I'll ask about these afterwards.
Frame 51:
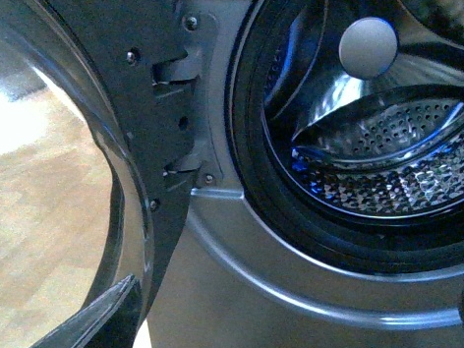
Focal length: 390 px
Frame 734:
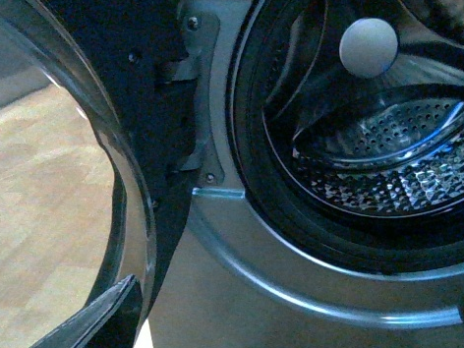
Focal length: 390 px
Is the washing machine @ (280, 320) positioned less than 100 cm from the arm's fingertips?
Yes

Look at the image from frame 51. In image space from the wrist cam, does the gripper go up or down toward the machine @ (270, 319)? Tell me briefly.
In the wrist camera frame, the gripper points at the machine @ (270, 319) by going down.

